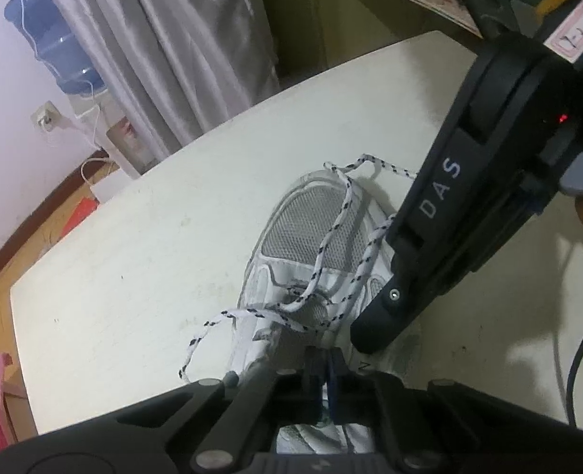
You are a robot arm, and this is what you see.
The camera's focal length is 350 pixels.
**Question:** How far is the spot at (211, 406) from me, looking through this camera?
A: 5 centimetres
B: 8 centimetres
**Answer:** B

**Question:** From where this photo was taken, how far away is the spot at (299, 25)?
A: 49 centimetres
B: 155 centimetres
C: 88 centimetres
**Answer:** C

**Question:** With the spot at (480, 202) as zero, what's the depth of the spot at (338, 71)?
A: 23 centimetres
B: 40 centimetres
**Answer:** A

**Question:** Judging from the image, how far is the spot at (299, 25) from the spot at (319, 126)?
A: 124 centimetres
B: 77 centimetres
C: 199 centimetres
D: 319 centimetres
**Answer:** B

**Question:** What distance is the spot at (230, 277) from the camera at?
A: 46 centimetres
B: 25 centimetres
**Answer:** B

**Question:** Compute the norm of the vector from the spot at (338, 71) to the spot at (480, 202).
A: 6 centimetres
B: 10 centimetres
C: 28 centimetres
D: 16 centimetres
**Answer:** C

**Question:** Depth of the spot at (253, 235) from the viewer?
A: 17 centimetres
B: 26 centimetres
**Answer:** B

